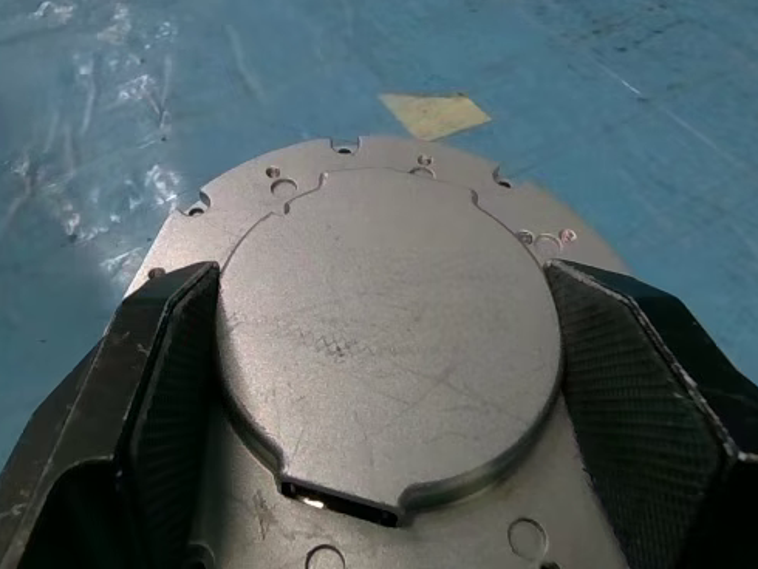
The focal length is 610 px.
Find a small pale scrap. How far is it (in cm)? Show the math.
Position in the image: (432, 118)
Opposite edges: (396, 116), (488, 116)
Size in pixels = 488 - 396 = 92 px
True size ≈ 2.9 cm
Depth = focal length · true size / size in pixels = 610 · 2.9 / 92 = 19.2 cm
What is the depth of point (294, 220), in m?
0.107
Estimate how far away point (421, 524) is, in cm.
7.7
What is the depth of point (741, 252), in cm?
15.0
